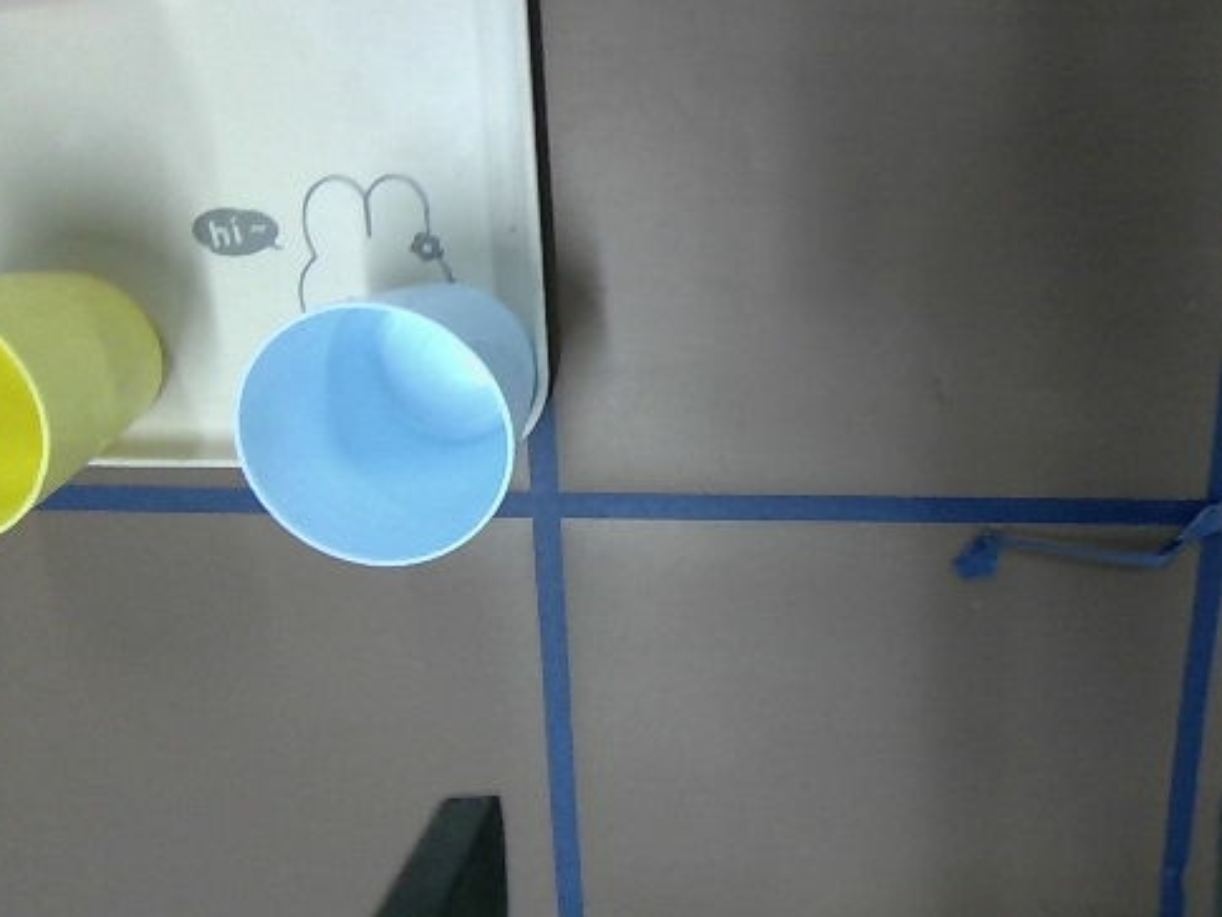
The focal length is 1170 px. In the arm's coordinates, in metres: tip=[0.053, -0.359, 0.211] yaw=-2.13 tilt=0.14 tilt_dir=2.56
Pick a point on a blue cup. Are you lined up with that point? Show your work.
Blue cup: pixel (385, 405)
Spot straight below the gripper: (823, 389)
Gap right in the image ≈ -0.145 m
Gap up in the image ≈ 0.001 m
Image right, in the arm's axes = (cos(yaw), sin(yaw)) = (cos(-2.13), sin(-2.13)) = (-0.531, -0.848)
Image up, in the arm's axes = (-sin(yaw), cos(yaw)) = (0.848, -0.531)
Move = gap right × image right + gap up × image up = -0.145 × (-0.531, -0.848) + 0.001 × (0.848, -0.531) = (0.078, 0.122) m
Target = tip + move = (0.053, -0.359) + (0.078, 0.122) = (0.131, -0.237) m
Distance to move = √(0.078² + 0.122²) = 0.145 m
Lined up (within 0.02 m)? 0.145 ≥ 0.02, so no
